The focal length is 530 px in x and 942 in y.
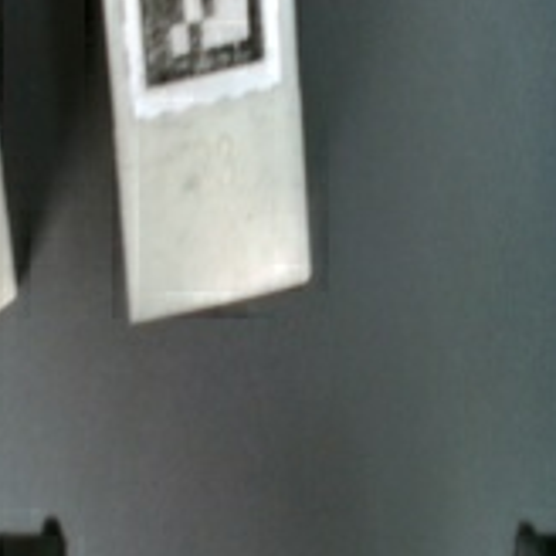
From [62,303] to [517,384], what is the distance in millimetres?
105

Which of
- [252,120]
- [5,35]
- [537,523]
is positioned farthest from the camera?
[537,523]

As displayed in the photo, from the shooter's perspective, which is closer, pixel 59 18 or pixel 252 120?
pixel 252 120

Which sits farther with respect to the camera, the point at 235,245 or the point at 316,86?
the point at 316,86

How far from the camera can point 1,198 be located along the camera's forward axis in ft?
0.364

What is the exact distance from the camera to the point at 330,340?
0.404ft

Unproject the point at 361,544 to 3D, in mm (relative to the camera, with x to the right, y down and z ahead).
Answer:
(20, 35, 127)

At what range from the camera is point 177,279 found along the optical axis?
0.285ft

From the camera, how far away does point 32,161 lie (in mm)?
113

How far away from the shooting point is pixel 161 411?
12.0cm

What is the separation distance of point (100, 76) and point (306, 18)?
1.78 inches

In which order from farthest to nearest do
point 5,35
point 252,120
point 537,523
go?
1. point 537,523
2. point 5,35
3. point 252,120

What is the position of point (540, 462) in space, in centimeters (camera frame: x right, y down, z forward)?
(6.3, 2.5, 13.2)

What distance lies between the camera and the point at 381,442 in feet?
0.415

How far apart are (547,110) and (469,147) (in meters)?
0.019

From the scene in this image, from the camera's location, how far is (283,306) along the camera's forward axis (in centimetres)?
12.1

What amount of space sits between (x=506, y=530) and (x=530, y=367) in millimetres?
23

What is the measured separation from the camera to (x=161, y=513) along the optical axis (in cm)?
12.1

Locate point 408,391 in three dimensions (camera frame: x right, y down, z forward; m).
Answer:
(0.030, 0.015, 0.126)

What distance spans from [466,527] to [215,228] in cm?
8.0

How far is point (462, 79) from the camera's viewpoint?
0.123m
